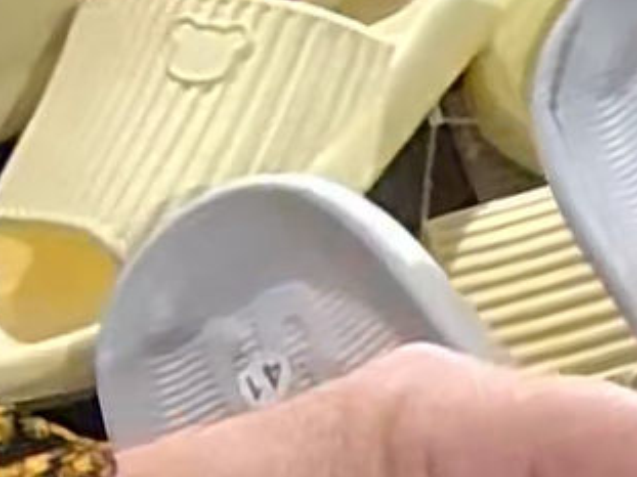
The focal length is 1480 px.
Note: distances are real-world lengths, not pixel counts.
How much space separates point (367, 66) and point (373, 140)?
0.021 meters

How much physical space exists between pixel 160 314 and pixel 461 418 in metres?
0.137

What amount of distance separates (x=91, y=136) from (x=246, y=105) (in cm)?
4.8

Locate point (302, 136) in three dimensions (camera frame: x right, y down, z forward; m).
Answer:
(-0.004, -0.027, 0.394)

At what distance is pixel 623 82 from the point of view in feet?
1.082

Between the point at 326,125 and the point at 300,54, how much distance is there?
2.2cm

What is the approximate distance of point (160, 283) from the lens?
347 millimetres

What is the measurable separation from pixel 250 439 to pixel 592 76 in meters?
0.139

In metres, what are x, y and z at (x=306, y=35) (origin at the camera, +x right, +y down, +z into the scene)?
(-0.003, -0.056, 0.403)

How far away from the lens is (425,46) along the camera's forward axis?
0.420 m

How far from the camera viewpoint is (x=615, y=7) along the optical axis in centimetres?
33.3

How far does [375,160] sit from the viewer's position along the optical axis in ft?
1.333

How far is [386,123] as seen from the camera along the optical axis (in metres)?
0.407

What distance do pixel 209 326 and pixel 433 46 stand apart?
0.121 m

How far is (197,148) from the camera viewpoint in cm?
39.3

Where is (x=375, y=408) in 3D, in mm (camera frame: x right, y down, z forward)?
(9, 26, 228)

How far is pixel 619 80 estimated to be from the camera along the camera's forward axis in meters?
0.331

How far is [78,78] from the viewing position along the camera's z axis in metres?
0.426
